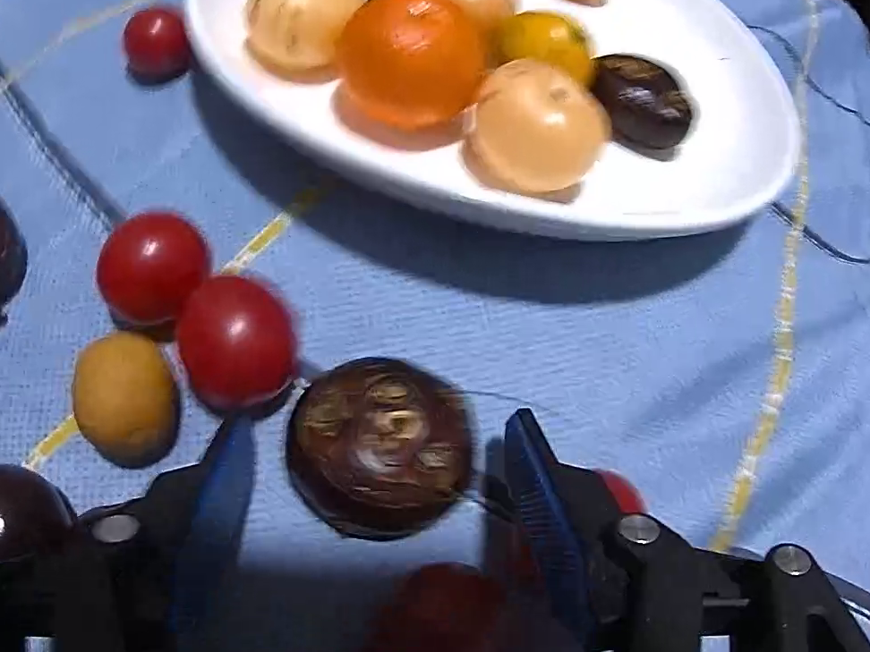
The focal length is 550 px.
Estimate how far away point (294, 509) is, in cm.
12.2
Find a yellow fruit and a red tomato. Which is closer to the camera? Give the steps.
Yellow fruit: pixel (549, 38), depth: about 16.5 cm
Red tomato: pixel (235, 337), depth: about 11.6 cm
Compare the depths: 11.6 < 16.5
Answer: red tomato
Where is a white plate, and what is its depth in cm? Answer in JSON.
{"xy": [733, 164], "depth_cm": 17.6}
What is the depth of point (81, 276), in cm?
14.9
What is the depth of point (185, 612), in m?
0.068
